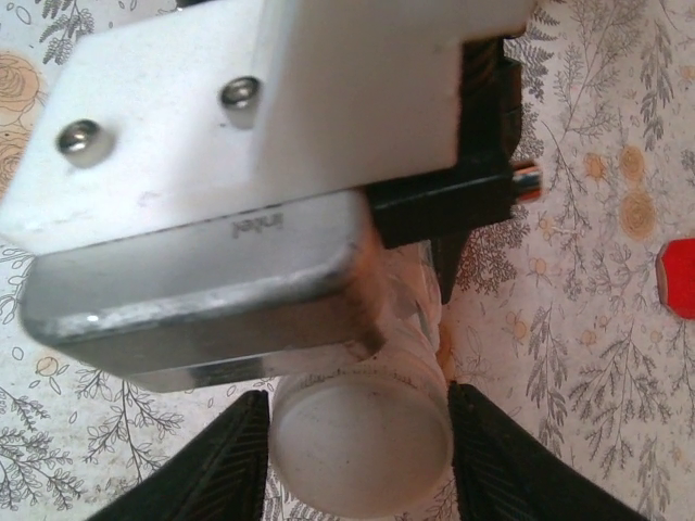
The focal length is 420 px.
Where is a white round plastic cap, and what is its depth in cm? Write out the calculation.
Location: (363, 445)
Edges: (270, 446), (452, 446)
Span in pixels = 452 - 270 = 182 px
Actual span ≈ 3.8 cm
Distance = focal length · actual span / span in pixels = 420 · 3.8 / 182 = 8.8 cm
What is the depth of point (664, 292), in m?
0.324
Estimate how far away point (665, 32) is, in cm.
34.4
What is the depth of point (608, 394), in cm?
31.2
